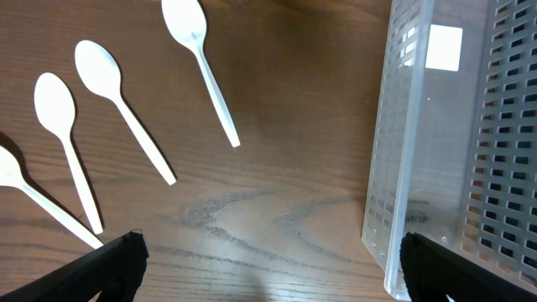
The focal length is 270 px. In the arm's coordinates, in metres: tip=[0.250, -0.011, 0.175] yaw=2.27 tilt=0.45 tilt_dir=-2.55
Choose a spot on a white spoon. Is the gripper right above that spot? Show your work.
White spoon: pixel (54, 104)
Spot straight below the gripper: (259, 181)
Error right in the picture: about -0.206 m
Error up in the picture: about 0.075 m
Picture right, in the arm's axes = (cos(yaw), sin(yaw)) = (cos(2.27), sin(2.27)) = (-0.644, 0.765)
Picture up, in the arm's axes = (-sin(yaw), cos(yaw)) = (-0.765, -0.644)
Move = error right * picture right + error up * picture up = -0.206 * (-0.644, 0.765) + 0.075 * (-0.765, -0.644) = (0.075, -0.206) m
Target = tip + move = (0.250, -0.011) + (0.075, -0.206) = (0.325, -0.217) m
Length of the move = sqrt(0.075^2 + (-0.206)^2) = 0.219 m
Lined up (within 0.02 m)? 0.219 >= 0.02, so no
